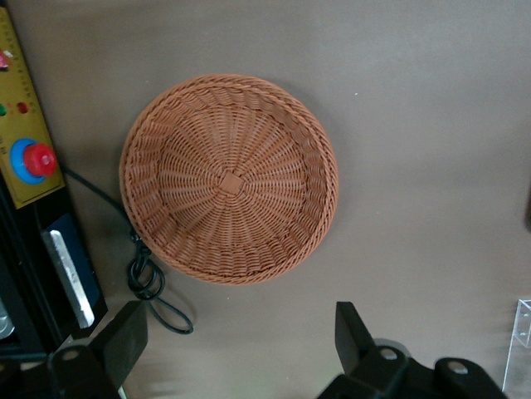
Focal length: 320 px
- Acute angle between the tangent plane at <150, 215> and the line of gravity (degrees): 28 degrees
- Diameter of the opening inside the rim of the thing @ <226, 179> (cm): 27.2 cm
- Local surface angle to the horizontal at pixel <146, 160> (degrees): 61 degrees
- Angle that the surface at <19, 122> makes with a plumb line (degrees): 2 degrees
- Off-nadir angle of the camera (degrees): 19 degrees
